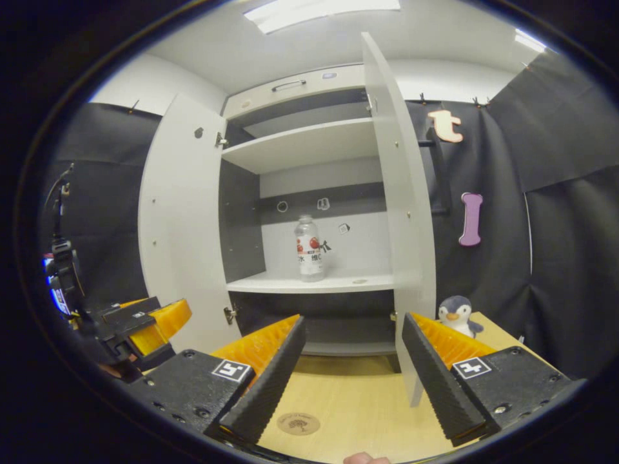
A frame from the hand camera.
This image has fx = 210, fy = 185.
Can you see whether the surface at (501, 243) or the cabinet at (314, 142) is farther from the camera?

surface at (501, 243)

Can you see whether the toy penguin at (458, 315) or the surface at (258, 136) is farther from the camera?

surface at (258, 136)

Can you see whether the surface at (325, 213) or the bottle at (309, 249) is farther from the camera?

surface at (325, 213)

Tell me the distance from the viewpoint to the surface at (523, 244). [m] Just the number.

0.600

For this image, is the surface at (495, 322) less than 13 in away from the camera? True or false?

false

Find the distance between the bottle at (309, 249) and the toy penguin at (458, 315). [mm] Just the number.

503

